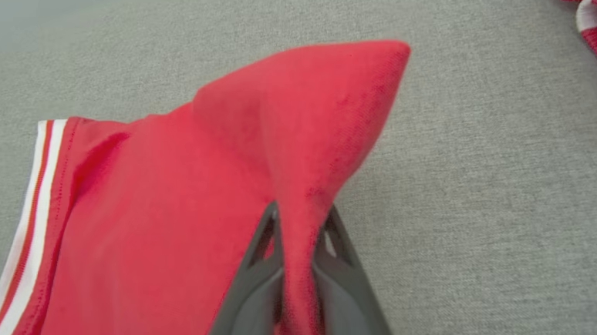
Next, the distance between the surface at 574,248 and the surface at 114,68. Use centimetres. ~31.2 centimetres.
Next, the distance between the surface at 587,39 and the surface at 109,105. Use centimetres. ~29.7 centimetres.
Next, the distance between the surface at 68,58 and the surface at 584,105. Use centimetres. ~37.2 centimetres.
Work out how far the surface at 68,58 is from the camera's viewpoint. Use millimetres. ~323 millimetres.
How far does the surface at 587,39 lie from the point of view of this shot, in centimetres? ~20.4 centimetres.
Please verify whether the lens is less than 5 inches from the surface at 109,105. No.
